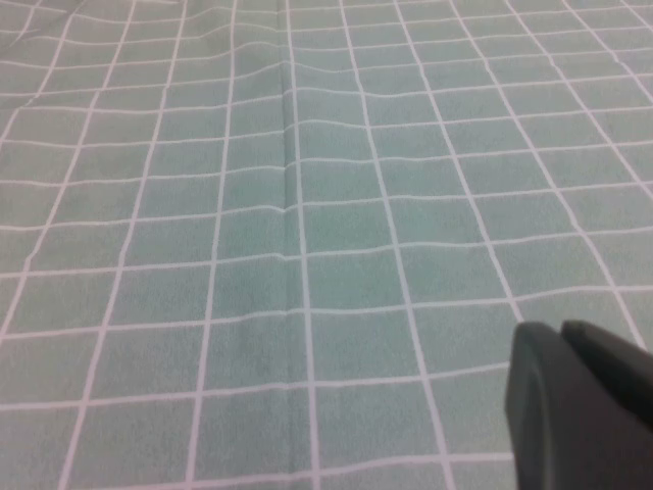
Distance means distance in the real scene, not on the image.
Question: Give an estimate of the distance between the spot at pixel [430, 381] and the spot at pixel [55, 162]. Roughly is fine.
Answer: About 10 inches.

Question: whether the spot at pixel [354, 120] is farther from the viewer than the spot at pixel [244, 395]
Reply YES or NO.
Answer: YES

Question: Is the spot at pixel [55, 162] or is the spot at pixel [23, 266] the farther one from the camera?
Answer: It's the spot at pixel [55, 162].

